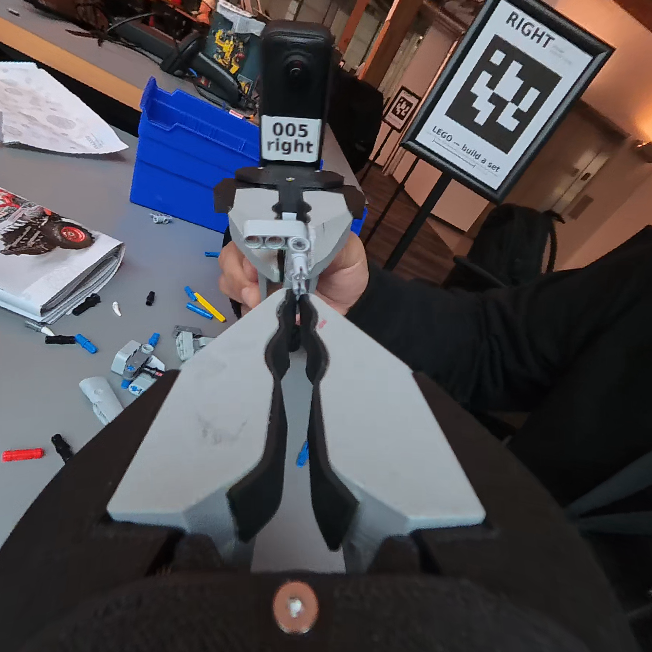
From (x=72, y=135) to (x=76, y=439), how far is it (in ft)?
1.497

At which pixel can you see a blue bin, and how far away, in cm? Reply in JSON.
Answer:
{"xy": [186, 165], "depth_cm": 42.0}

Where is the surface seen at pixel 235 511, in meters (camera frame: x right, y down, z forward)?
(-0.016, 0.032, 0.067)

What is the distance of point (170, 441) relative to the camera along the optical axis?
75mm

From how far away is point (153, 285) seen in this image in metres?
0.335

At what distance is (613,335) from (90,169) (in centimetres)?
56.3

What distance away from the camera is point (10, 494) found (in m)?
0.162

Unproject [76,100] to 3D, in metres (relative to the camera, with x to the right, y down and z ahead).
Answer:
(-0.345, -0.309, 0.518)

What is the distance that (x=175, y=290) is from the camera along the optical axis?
343 millimetres

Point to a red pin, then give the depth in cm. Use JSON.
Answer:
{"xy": [23, 454], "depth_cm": 17.4}

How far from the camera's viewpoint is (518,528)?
0.211 ft

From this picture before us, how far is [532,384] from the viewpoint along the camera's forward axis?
401 mm

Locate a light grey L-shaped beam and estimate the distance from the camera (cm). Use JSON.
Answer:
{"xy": [276, 241], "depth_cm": 14.8}

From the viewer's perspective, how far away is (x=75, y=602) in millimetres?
50

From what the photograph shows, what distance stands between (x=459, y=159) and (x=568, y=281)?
52.2cm

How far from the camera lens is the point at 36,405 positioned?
0.199 m

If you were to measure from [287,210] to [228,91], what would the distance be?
75.7cm
